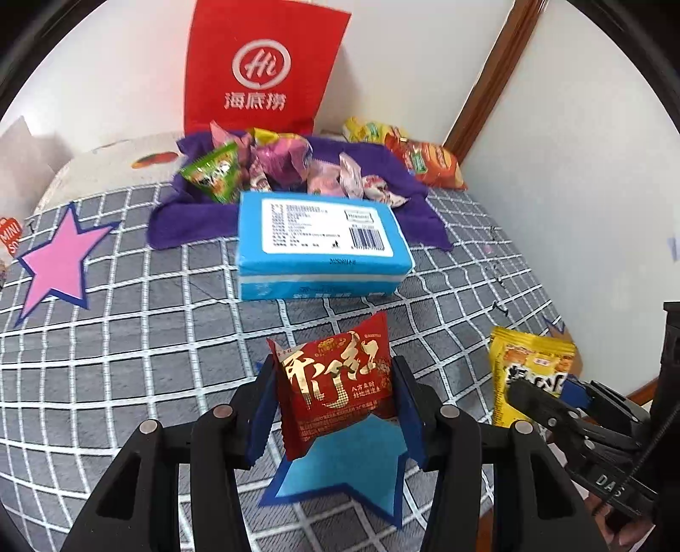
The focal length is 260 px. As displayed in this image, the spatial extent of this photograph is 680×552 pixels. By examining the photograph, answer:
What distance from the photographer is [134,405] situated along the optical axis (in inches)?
5.61

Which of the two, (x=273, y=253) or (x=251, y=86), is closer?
(x=273, y=253)

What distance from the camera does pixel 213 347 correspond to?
19.2 centimetres

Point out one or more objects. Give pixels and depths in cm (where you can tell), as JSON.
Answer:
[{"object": "blue star mat", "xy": [344, 467], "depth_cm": 16.5}, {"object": "red snack packet", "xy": [335, 382], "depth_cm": 9.8}, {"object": "red paper bag", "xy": [264, 68]}, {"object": "blue box", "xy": [319, 246], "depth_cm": 20.8}, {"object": "purple towel", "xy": [374, 166], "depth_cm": 41.2}, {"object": "yellow packet", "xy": [525, 367], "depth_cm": 12.3}]

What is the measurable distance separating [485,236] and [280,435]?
0.473 m

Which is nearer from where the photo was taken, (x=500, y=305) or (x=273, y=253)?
(x=273, y=253)

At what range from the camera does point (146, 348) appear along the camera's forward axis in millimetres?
171

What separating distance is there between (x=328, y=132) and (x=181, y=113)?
32.5cm

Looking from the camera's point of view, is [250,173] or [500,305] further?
[500,305]

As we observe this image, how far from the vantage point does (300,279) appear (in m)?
0.215

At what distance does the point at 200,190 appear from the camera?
0.250 metres

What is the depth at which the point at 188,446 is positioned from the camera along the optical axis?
0.061 meters

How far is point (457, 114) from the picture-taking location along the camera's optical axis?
559 millimetres

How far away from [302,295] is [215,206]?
127 millimetres

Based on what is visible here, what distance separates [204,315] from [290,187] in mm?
200

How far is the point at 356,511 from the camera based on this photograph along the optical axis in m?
0.146

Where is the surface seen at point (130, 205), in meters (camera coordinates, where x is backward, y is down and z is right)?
(-0.240, -0.113, -0.259)

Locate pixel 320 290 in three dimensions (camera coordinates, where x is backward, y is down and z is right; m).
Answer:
(-0.238, -0.004, -0.013)
